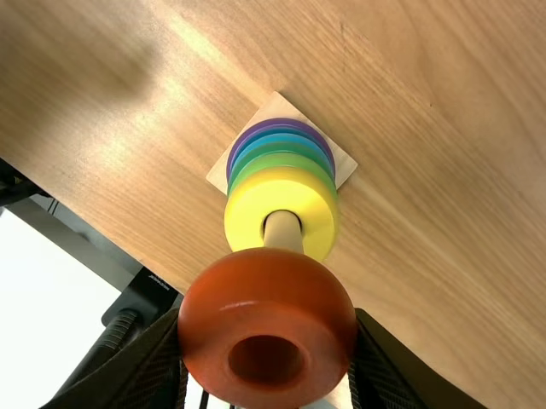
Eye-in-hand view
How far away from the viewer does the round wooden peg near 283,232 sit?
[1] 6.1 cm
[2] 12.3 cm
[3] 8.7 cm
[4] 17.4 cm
2
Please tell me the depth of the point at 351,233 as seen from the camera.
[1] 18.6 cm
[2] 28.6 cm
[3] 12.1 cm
2
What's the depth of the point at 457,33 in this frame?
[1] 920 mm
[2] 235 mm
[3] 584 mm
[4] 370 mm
2
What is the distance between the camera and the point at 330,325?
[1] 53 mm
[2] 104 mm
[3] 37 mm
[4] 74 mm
4
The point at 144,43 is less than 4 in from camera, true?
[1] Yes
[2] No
2
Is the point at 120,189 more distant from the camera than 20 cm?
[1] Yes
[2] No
1
